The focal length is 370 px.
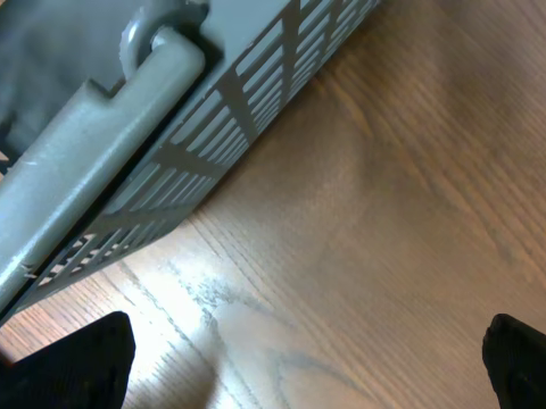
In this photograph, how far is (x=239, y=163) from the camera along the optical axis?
0.353 m

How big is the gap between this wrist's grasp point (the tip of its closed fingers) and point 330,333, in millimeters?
267

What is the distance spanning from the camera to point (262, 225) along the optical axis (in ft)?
1.148

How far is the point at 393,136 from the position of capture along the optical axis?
0.344 meters

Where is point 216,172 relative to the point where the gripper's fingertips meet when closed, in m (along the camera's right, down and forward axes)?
(-0.047, -0.057, 0.174)

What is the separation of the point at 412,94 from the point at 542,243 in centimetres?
19.0

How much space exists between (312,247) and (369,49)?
197 mm

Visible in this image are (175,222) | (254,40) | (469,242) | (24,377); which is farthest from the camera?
(469,242)

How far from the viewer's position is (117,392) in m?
0.098

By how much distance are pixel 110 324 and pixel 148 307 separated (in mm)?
280

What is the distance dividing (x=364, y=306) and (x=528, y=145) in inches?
8.71

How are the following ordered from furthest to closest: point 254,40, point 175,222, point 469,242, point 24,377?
point 469,242, point 175,222, point 254,40, point 24,377

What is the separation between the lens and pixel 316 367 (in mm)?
343

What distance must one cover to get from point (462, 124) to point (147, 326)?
1.165ft

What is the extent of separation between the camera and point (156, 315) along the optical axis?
0.355m

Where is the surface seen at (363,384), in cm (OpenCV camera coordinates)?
(8.5, 17.0, 34.0)

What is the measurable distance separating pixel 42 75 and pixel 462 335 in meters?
0.455

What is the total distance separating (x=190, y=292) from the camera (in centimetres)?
35.3

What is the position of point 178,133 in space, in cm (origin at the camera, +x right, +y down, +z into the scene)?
(-3.5, -2.7, 14.1)

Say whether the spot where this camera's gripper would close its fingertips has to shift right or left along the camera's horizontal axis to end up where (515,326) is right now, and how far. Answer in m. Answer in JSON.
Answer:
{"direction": "right", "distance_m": 0.048}

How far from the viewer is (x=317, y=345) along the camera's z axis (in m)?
0.344

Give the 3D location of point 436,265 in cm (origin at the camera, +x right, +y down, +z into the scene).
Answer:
(15.5, 5.8, 33.8)

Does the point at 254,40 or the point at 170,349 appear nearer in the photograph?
the point at 254,40

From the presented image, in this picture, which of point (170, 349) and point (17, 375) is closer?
point (17, 375)

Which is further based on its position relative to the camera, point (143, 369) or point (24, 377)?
point (143, 369)

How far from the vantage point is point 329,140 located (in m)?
0.348

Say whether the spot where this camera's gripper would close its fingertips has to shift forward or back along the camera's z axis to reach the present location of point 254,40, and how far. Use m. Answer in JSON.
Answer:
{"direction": "forward", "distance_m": 0.029}
